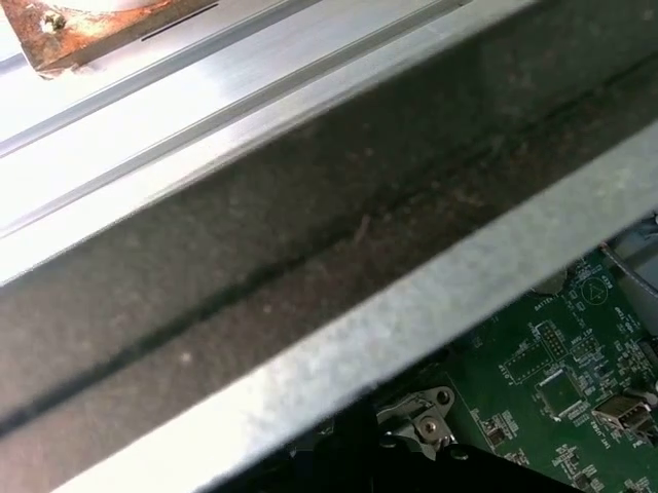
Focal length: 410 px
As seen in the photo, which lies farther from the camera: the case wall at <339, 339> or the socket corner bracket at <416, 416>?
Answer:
The socket corner bracket.
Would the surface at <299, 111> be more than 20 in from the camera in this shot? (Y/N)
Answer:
N.
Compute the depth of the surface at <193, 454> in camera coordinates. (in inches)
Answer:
~1.0 in.
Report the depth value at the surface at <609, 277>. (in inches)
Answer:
~7.2 in.
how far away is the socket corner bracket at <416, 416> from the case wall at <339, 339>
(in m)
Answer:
~0.154 m.
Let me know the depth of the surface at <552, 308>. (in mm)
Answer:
~179 mm.
